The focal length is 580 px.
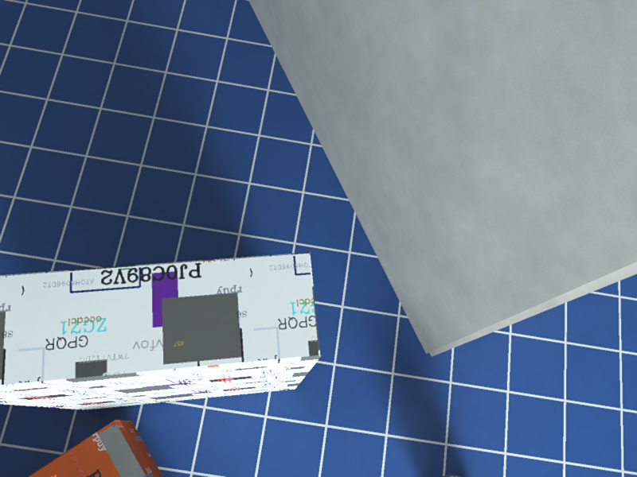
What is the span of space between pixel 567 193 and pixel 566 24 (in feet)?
0.26

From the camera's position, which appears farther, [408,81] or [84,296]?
[408,81]

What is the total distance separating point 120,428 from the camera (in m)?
0.48

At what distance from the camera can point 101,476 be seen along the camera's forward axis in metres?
0.46

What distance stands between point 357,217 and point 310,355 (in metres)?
0.34

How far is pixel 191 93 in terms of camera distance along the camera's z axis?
25.09 inches

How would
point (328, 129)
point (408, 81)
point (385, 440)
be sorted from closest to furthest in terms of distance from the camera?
point (408, 81) < point (385, 440) < point (328, 129)

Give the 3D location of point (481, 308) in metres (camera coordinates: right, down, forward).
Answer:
(0.115, 0.049, 0.409)

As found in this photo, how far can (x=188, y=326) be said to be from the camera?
281mm

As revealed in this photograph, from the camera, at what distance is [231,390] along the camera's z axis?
0.47 m

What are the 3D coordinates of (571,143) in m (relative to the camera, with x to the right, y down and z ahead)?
(0.111, -0.042, 0.254)

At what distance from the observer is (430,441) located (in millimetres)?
546

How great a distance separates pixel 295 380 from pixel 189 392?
82mm

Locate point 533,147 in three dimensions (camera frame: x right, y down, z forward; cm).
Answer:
(10.4, -4.4, 28.1)

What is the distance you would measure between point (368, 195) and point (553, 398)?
0.27 meters

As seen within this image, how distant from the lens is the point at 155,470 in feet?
1.66

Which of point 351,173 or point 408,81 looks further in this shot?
point 351,173

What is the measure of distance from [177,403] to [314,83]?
0.33m

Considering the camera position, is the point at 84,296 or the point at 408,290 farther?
the point at 408,290

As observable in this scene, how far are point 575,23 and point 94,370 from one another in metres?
0.26

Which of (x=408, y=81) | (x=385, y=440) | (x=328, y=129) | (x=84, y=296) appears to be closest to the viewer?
(x=84, y=296)

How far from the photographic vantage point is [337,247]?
23.51 inches

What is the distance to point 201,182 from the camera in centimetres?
60.7
